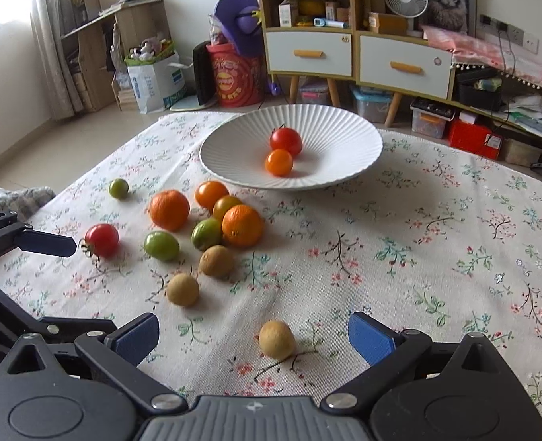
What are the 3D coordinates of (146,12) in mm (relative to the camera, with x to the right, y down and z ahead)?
(-749, -1334, 1406)

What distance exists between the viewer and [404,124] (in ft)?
3.849

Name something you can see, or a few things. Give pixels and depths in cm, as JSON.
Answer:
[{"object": "brown fruit", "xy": [277, 340], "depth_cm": 18.3}, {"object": "white ribbed plate", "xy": [340, 135], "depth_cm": 36.6}, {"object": "flowered tablecloth", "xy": [435, 254], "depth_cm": 24.6}]

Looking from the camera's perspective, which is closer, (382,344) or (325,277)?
(382,344)

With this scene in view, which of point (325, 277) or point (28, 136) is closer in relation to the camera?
point (325, 277)

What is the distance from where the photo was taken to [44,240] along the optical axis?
0.193m

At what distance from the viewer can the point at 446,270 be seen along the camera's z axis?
23.1 centimetres

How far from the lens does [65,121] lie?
1899 mm

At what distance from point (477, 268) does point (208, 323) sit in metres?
0.246

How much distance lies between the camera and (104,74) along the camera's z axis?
1.809 m

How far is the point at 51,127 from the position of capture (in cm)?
183.8

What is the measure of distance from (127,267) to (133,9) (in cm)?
181.8

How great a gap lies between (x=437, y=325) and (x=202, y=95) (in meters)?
1.508

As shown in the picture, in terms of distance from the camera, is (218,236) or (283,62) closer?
(218,236)

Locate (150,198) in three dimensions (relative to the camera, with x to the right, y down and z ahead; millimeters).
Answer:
(-150, -30, 350)

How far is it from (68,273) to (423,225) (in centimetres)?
38.0

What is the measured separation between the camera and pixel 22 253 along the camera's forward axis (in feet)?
0.979

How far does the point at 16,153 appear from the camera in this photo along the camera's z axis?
161.0 cm
